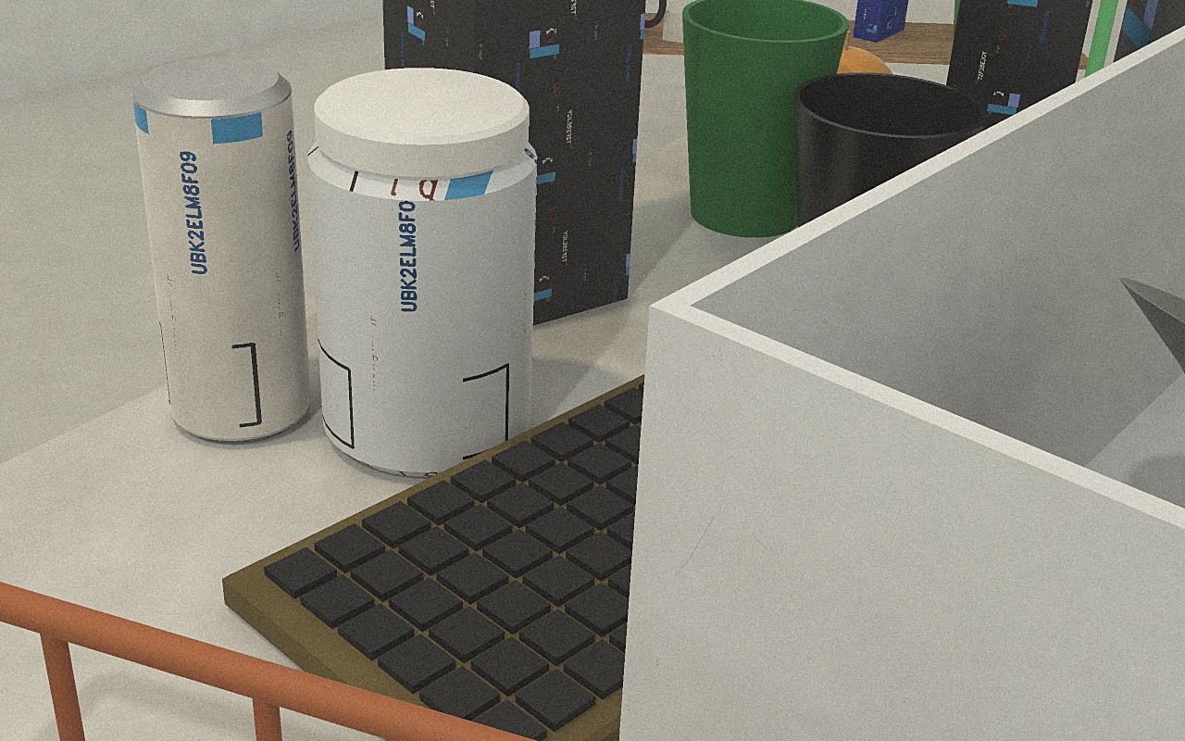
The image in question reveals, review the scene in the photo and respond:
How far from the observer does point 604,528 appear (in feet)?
1.584

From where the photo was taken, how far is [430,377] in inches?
19.75

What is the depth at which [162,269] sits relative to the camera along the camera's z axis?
51.0 cm

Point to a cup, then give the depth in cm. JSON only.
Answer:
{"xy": [750, 106], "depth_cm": 68.2}

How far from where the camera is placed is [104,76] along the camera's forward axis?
2.695m

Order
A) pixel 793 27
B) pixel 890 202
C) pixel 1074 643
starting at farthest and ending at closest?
pixel 793 27, pixel 890 202, pixel 1074 643

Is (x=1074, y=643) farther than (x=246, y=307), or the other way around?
(x=246, y=307)

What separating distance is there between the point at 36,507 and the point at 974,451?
365mm

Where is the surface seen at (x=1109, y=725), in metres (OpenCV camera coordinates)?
(0.088, 0.061, 0.248)

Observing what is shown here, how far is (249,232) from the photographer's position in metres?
0.499

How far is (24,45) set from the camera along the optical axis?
2.561 metres

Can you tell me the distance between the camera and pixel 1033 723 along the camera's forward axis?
0.258m

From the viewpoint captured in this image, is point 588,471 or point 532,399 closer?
point 588,471

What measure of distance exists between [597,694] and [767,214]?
1.178 ft

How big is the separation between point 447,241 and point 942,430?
25.8 cm

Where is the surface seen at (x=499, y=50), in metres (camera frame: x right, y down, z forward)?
(-0.036, -0.124, 0.560)

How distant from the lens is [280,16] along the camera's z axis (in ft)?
9.608

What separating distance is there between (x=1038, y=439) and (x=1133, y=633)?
10.28 inches
